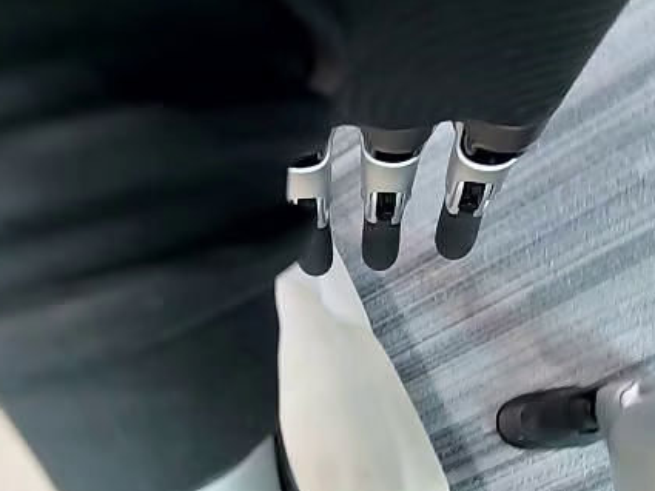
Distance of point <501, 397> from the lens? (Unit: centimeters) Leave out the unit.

53.5

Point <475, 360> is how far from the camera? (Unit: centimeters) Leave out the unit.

55.7

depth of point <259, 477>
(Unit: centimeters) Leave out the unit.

6.4

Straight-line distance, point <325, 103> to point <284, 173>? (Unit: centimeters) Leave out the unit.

1.3

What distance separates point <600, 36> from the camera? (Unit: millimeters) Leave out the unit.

78

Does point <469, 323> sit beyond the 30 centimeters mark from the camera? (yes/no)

Yes

